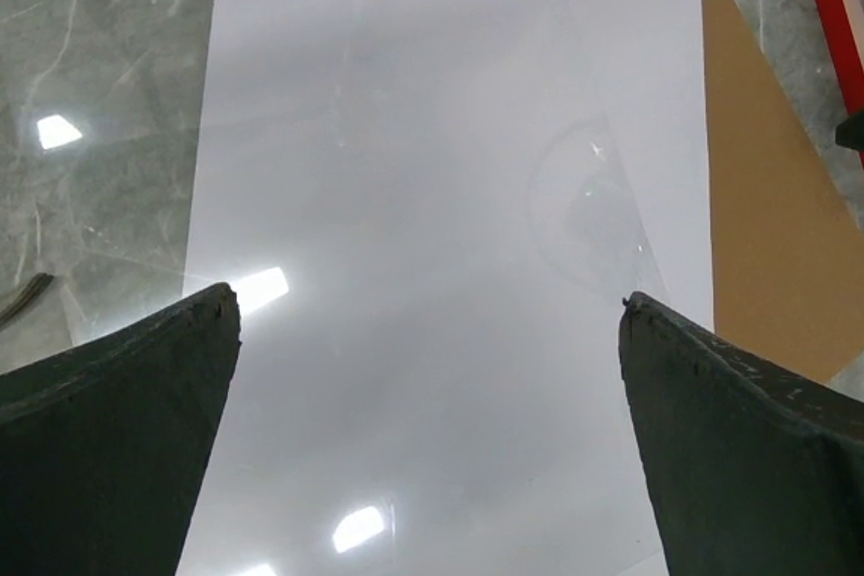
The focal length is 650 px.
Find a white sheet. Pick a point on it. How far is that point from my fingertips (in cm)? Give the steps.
Where the fingertips would meet: at (428, 301), depth ≈ 14.9 cm
White sheet: at (450, 171), depth ≈ 36.0 cm
Forward = object depth - fingertip depth = 36.0 - 14.9 = 21.1 cm
Right of the fingertips ≈ 0.3 cm
Down from the fingertips ≈ -4.7 cm
Distance = √(forward² + right² + down²) = √(21.1² + 0.3² + (-4.7)²) = 21.6 cm
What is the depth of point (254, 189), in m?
0.328
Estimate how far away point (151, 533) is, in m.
0.106
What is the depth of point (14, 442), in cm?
7.3
